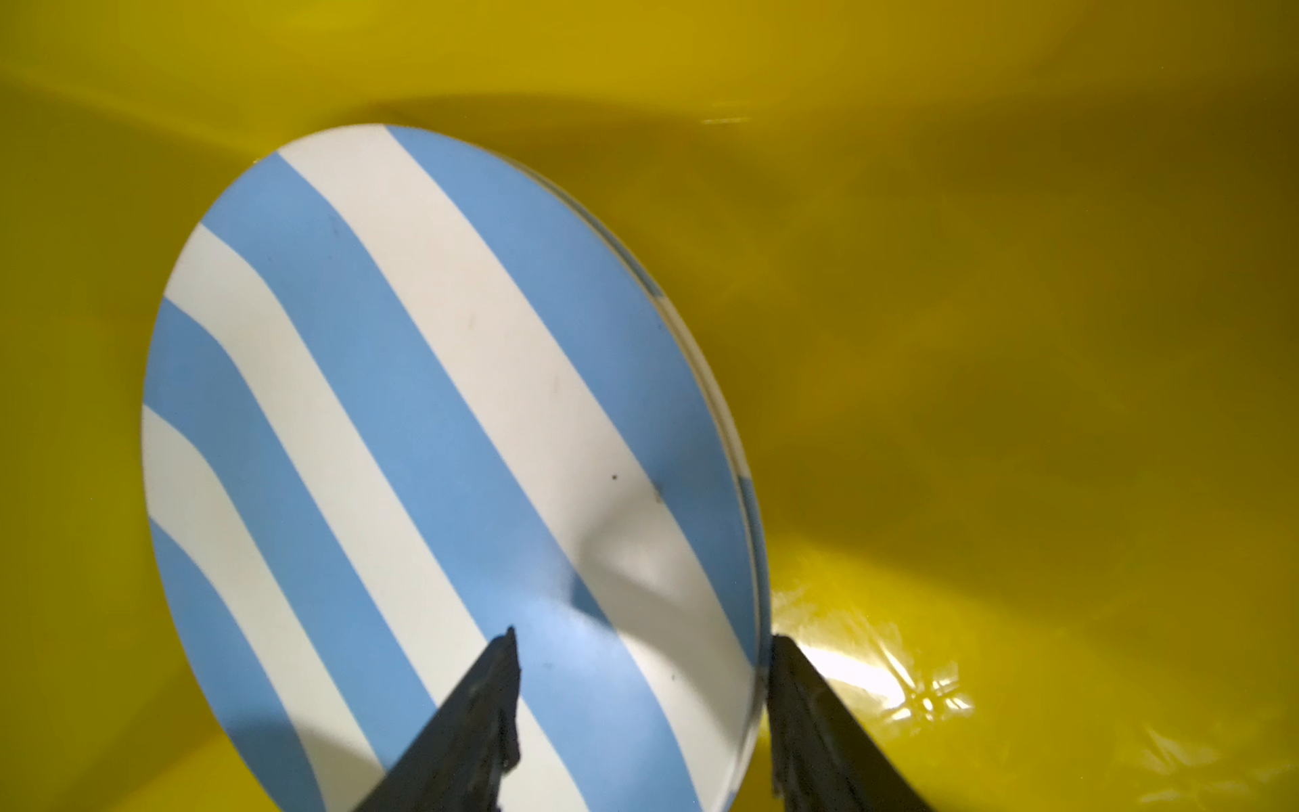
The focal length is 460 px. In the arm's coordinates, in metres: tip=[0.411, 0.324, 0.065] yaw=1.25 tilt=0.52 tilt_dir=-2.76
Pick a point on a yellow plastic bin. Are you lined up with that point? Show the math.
Yellow plastic bin: pixel (958, 215)
Where the gripper would land: (642, 640)
Offset right in the image ~ 0.063 m
Offset up in the image ~ 0.086 m
Image right, in the arm's axes = (cos(yaw), sin(yaw)) = (cos(1.25), sin(1.25)) = (0.315, 0.949)
Image up, in the arm's axes = (-sin(yaw), cos(yaw)) = (-0.949, 0.315)
Move = offset right * image right + offset up * image up = 0.063 * (0.315, 0.949) + 0.086 * (-0.949, 0.315) = (-0.062, 0.087) m
Goal = tip + move = (0.411, 0.324) + (-0.062, 0.087) = (0.349, 0.411) m
Length of the move = sqrt((-0.062)**2 + 0.087**2) = 0.107 m
Lined up (within 0.02 m)? 0.107 >= 0.02, so no
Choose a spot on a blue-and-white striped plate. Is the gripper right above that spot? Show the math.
Blue-and-white striped plate: pixel (444, 455)
Where the gripper would land: (642, 640)
Offset right in the image ~ -0.053 m
Offset up in the image ~ 0.035 m
Image right, in the arm's axes = (cos(yaw), sin(yaw)) = (cos(1.25), sin(1.25)) = (0.315, 0.949)
Image up, in the arm's axes = (-sin(yaw), cos(yaw)) = (-0.949, 0.315)
Move = offset right * image right + offset up * image up = -0.053 * (0.315, 0.949) + 0.035 * (-0.949, 0.315) = (-0.050, -0.039) m
Goal = tip + move = (0.411, 0.324) + (-0.050, -0.039) = (0.361, 0.285) m
Length of the move = sqrt((-0.050)**2 + (-0.039)**2) = 0.063 m
Lined up (within 0.02 m)? 0.063 >= 0.02, so no
